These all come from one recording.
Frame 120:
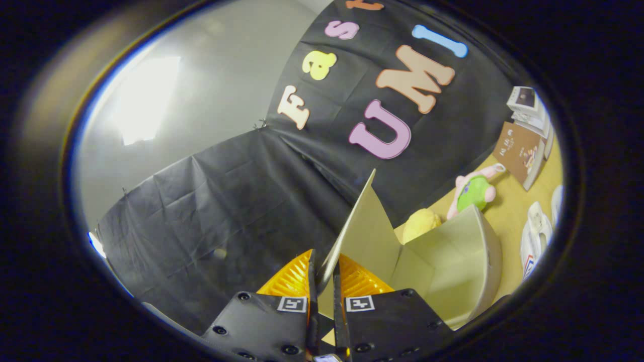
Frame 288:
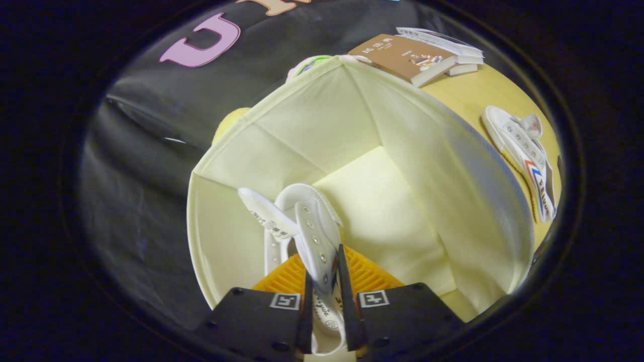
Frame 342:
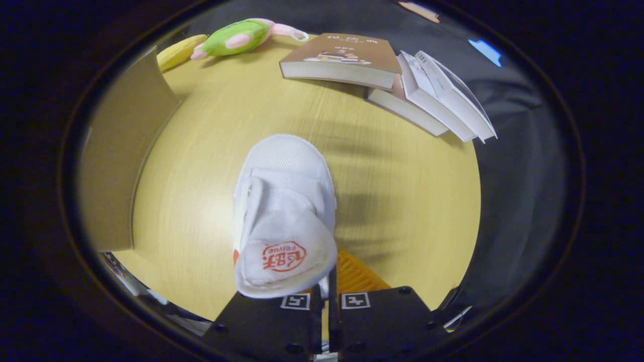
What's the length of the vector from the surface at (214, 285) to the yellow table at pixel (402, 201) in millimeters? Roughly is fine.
About 286 mm, straight-line.
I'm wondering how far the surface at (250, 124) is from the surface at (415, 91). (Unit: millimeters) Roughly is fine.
237 mm
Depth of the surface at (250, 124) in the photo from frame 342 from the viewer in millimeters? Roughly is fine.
178 mm.
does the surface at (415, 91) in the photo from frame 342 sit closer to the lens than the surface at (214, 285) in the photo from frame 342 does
No
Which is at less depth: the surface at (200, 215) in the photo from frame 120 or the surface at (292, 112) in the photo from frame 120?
It's the surface at (200, 215) in the photo from frame 120.
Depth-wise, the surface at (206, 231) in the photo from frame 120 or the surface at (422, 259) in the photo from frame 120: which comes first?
The surface at (422, 259) in the photo from frame 120, I think.
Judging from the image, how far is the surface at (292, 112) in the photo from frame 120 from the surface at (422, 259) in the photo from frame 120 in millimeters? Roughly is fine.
Close to 1292 mm.
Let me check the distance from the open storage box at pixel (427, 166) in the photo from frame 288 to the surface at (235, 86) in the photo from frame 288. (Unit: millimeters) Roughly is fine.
Straight line: 726 mm.
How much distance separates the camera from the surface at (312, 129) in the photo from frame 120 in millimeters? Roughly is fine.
1102 mm or so.
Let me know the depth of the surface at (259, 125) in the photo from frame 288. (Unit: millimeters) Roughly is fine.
Maybe 124 mm.
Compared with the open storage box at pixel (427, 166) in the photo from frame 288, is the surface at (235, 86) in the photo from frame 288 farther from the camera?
Yes
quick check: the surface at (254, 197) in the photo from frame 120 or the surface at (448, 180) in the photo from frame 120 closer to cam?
Going with the surface at (448, 180) in the photo from frame 120.
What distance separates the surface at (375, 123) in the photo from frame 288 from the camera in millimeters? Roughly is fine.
The surface at (375, 123) in the photo from frame 288 sits about 171 mm away.
